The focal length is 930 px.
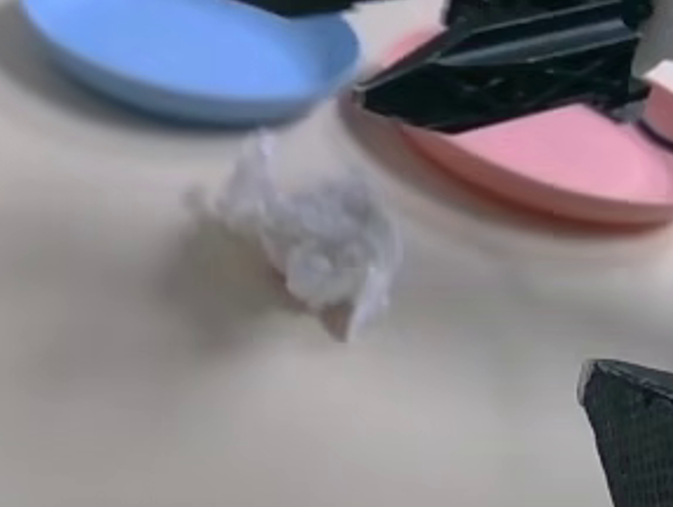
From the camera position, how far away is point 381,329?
363 millimetres

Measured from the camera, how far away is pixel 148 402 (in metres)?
0.297

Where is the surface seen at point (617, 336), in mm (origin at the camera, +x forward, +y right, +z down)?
(400, 113, 35)

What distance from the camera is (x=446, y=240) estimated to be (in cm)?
42.7

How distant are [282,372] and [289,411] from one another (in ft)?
0.066

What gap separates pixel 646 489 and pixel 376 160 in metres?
0.382

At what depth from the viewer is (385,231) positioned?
0.364 m

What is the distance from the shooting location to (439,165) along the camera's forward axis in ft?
1.577

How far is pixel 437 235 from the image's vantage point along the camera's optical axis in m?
0.427

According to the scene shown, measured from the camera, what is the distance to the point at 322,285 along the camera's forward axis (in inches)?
13.78

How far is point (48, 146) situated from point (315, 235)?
0.140m

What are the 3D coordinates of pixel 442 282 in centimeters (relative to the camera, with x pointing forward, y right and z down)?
(39.9, 4.3, 1.3)

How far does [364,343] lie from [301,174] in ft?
0.381

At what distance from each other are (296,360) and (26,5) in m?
0.249

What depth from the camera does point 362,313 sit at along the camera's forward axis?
35.5 centimetres

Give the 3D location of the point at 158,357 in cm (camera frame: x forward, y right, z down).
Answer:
(31.5, -6.2, 3.7)

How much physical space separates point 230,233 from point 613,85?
16.4 centimetres

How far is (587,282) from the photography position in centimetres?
42.9
